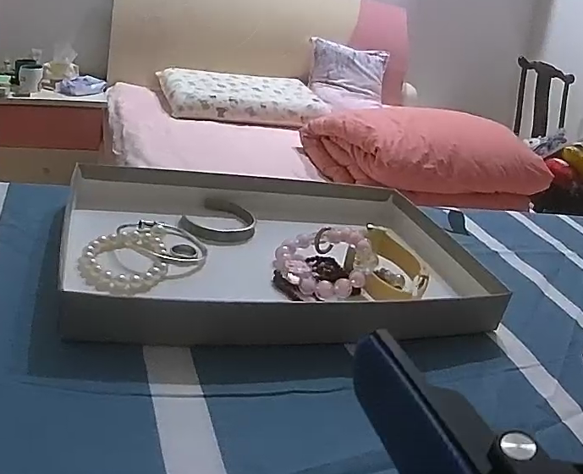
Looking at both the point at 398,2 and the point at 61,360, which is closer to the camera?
the point at 61,360

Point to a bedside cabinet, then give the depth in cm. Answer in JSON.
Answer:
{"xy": [46, 134], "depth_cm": 181.3}

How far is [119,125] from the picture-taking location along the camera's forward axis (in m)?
1.708

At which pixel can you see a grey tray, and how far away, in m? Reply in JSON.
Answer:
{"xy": [277, 317], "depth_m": 0.308}

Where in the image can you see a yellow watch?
(393, 274)

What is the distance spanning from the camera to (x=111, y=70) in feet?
6.736

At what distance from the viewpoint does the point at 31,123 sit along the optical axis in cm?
177.0

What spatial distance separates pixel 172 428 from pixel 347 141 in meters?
1.387

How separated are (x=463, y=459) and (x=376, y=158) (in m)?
1.296

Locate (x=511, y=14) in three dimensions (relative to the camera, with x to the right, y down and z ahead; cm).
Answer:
(146.6, -129.8, 284.8)

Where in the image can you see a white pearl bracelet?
[122,265]

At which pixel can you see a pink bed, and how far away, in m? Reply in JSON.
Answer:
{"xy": [214, 148], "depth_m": 1.622}

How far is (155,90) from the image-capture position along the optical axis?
2100 millimetres

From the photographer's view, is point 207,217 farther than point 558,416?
Yes

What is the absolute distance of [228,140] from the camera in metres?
1.710

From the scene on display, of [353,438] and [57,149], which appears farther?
[57,149]

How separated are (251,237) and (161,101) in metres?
1.697

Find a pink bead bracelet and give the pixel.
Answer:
(316, 269)

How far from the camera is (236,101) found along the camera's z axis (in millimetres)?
1901

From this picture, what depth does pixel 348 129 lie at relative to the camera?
1.513 m

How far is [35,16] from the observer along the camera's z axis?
188.0 centimetres

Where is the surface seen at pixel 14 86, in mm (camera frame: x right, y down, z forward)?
(-1067, -594, 1769)

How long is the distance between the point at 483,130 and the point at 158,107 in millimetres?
1205
